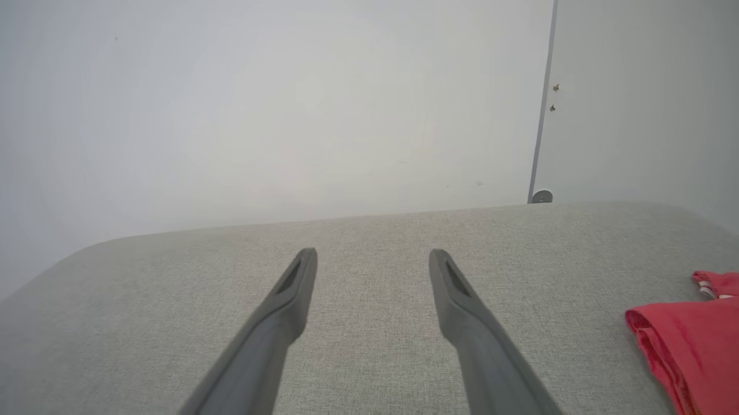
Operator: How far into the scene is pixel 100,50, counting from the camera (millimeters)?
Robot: 543
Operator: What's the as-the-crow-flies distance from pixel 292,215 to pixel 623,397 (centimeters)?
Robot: 63.9
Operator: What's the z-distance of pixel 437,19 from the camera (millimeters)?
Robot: 469
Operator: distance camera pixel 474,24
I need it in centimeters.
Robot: 46.7
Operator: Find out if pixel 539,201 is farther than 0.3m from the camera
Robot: Yes.
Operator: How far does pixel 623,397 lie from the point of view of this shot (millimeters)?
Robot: 177
